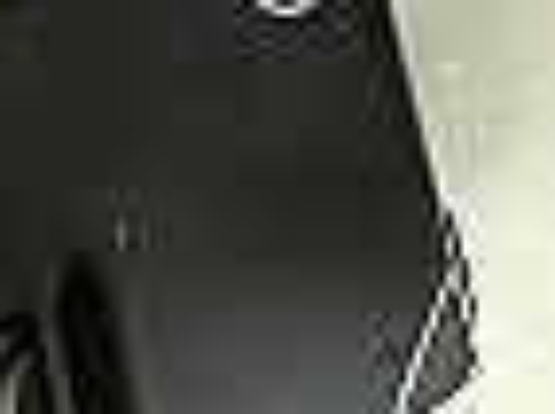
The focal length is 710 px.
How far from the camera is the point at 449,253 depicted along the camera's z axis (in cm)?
40.9

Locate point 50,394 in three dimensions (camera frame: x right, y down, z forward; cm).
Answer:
(-12.1, 10.0, 36.2)

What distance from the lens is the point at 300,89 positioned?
16.81 inches

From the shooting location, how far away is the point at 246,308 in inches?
15.99

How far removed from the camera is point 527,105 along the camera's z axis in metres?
0.69

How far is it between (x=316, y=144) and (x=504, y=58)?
34.7 centimetres

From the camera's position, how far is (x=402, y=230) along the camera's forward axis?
41.2 cm

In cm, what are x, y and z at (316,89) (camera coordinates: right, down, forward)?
(2.2, -6.9, 42.6)

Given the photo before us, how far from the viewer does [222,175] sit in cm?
42.1

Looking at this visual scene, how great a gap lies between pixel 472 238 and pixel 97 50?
404mm

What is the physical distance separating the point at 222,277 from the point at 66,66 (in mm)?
167

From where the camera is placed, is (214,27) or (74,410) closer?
(74,410)

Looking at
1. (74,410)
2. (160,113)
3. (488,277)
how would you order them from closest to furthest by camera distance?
1. (74,410)
2. (160,113)
3. (488,277)

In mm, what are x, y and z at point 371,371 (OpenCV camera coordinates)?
(51, 92, 397)

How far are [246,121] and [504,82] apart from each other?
0.36 metres

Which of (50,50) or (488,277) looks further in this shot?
(488,277)

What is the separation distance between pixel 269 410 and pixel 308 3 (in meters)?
0.24

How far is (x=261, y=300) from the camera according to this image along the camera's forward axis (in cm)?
40.7

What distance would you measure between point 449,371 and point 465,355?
13 mm

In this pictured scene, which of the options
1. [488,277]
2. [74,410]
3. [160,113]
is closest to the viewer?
[74,410]

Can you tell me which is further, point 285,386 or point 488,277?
point 488,277

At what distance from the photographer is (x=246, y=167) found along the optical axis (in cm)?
42.1

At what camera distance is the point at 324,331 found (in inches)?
15.85
